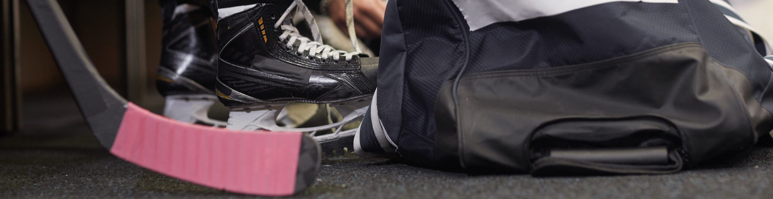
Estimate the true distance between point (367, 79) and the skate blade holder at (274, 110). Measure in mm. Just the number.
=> 177
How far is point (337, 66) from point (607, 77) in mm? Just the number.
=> 398
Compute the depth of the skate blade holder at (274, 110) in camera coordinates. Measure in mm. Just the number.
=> 841
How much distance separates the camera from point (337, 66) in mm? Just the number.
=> 786
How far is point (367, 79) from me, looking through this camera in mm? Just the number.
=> 783
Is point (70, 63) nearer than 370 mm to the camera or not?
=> no
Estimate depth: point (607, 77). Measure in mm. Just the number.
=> 565
